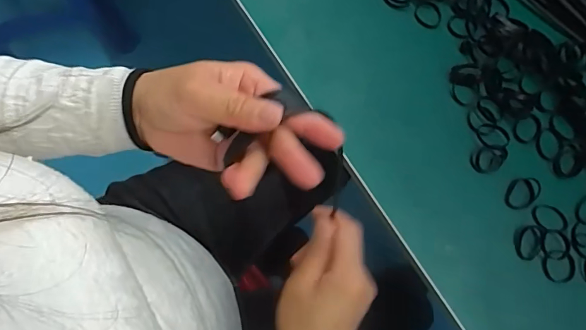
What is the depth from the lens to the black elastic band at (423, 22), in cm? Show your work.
Edge pixels: (413, 15), (441, 15)
Actual size across the line of sight ≈ 2.6 cm
Size in pixels = 441 − 413 = 28 px
Focal length ≈ 410 px
Distance = focal length × actual size ÷ size in pixels = 410 × 2.6 ÷ 28 = 38.1 cm
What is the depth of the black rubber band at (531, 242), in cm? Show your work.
Edge pixels: (528, 225), (528, 260)
Actual size across the line of sight ≈ 3.0 cm
Size in pixels = 260 − 225 = 35 px
Distance = focal length × actual size ÷ size in pixels = 410 × 3.0 ÷ 35 = 35.1 cm
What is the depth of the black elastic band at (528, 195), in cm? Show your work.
Edge pixels: (504, 193), (540, 193)
Actual size across the line of sight ≈ 3.1 cm
Size in pixels = 540 − 504 = 36 px
Distance = focal length × actual size ÷ size in pixels = 410 × 3.1 ÷ 36 = 35.3 cm
